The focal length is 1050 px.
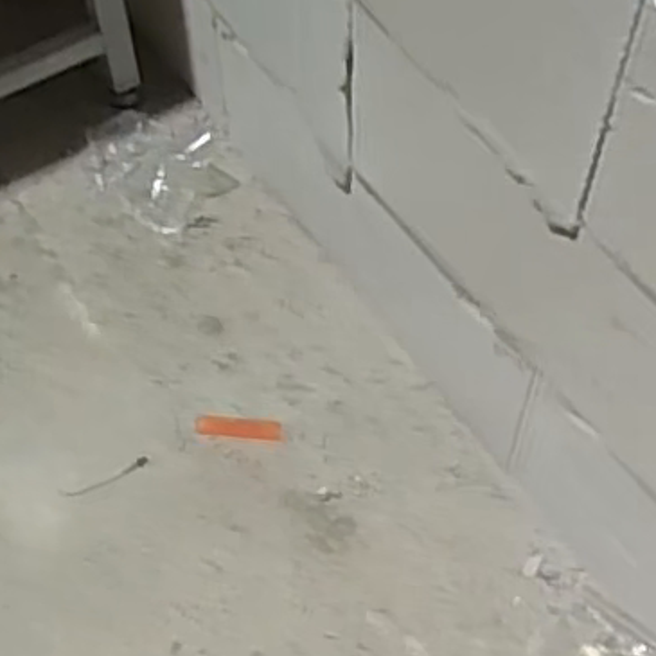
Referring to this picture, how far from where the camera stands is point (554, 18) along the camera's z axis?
721 millimetres

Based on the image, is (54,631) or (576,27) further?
(54,631)

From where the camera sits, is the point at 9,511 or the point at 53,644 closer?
the point at 53,644

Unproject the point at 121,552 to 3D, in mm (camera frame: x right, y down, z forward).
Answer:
(-207, 225, 1025)

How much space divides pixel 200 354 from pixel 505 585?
0.418 meters

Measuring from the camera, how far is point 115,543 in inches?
40.57

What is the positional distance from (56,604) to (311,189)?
0.544 metres

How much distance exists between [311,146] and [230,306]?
203mm

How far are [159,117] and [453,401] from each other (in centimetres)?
57.0

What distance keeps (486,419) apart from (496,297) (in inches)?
6.40

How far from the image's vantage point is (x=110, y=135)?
4.420ft

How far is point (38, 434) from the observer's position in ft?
3.641

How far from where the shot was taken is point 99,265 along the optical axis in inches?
48.88

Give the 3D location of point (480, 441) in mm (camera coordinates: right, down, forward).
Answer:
(158, 118, 1098)

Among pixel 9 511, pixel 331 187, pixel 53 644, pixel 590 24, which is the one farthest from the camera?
pixel 331 187

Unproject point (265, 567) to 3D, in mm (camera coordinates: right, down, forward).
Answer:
(-62, 238, 1027)

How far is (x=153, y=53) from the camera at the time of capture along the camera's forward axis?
1.355 metres

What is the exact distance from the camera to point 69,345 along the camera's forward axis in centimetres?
118.2

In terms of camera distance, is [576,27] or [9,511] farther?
[9,511]

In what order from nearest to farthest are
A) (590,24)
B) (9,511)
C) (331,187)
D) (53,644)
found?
(590,24), (53,644), (9,511), (331,187)

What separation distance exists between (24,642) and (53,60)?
2.406 ft

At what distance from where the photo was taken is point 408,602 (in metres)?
1.023

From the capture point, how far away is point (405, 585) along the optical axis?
103.1cm
